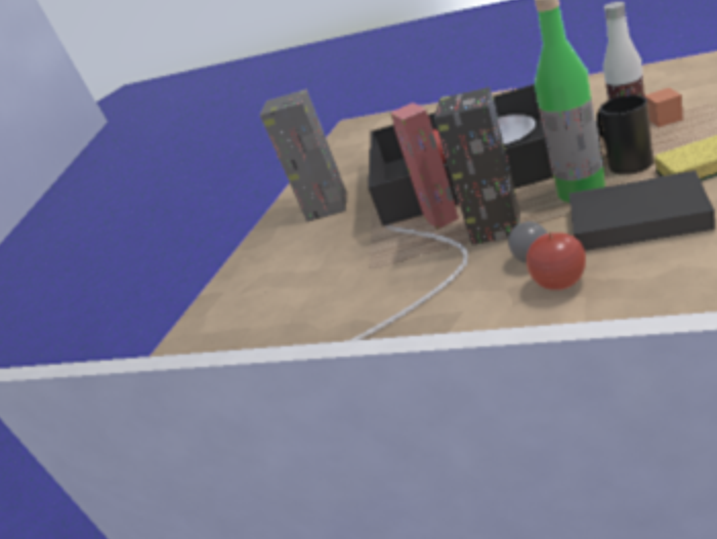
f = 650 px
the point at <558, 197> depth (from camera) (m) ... 0.980
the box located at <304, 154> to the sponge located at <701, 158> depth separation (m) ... 0.260
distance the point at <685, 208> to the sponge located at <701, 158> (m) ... 0.137
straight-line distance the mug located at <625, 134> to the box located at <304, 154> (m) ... 0.532
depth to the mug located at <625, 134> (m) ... 0.927
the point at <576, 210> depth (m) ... 0.877
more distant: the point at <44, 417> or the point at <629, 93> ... point at <629, 93>
